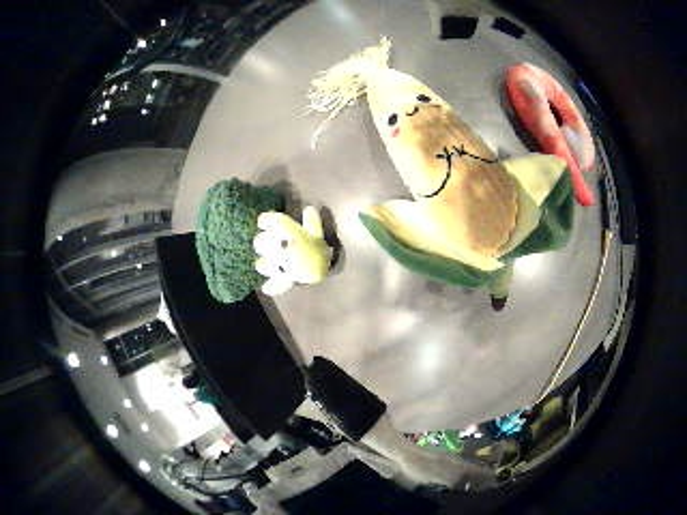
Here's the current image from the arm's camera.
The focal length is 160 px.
Ranking the corn-cob toy located at x=451, y=177 and the grey table located at x=430, y=344 by distance from the camera, which comes out farther?
a) the corn-cob toy b) the grey table
Answer: b) the grey table
how far the corn-cob toy located at x=451, y=177 from the grey table located at x=430, y=344
a) 8.7 cm b) 4.7 cm c) 16.2 cm
Answer: c) 16.2 cm
Looking at this photo, is the broccoli toy located at x=241, y=241 or the black container located at x=241, y=359 farther from where the picture was taken?
a) the black container b) the broccoli toy
Answer: a) the black container
Roughly how far is the broccoli toy located at x=241, y=241 from the black container located at x=241, y=359 in the actual scene?
a) 18.1 cm b) 8.9 cm
Answer: a) 18.1 cm
